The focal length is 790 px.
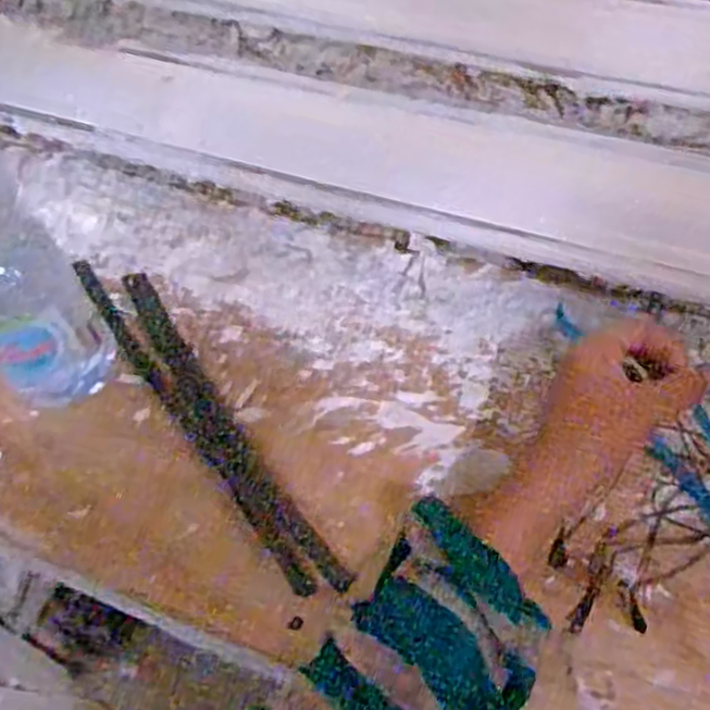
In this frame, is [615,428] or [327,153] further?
[327,153]

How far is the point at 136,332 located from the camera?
0.579 meters

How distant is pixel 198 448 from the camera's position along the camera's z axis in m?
0.517

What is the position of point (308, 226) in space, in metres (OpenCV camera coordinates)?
(-0.033, -0.098, 0.603)

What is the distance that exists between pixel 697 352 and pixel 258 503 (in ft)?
0.939

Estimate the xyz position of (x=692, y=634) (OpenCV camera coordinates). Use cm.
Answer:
(17.5, 14.4, 39.8)

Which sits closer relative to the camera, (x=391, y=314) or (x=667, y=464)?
(x=667, y=464)

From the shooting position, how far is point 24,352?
494mm

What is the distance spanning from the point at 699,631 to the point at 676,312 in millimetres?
202

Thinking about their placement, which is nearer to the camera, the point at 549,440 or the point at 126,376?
the point at 549,440

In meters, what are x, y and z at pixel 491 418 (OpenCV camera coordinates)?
(0.087, 0.039, 0.491)

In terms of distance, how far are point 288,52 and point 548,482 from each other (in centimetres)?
48.9

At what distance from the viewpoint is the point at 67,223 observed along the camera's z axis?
63.8 cm

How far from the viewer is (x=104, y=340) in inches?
21.55

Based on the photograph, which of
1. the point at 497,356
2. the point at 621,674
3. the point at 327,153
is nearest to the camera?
the point at 621,674

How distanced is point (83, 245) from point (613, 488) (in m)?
0.425

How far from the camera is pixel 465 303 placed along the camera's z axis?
0.547 metres

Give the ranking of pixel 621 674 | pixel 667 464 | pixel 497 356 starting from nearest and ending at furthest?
pixel 621 674 < pixel 667 464 < pixel 497 356

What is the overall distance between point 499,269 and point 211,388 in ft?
0.701

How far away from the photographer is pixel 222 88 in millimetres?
668

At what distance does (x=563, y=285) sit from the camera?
1.753ft

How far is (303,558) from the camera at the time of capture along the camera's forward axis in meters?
0.459

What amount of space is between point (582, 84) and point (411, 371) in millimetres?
282
